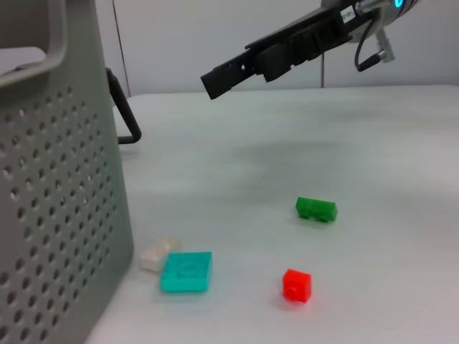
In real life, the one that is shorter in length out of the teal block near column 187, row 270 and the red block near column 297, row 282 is the red block.
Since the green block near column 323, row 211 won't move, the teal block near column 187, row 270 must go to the right in the image to meet it.
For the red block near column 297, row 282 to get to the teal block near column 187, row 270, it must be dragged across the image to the left.
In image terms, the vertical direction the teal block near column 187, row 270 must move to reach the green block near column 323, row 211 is up.
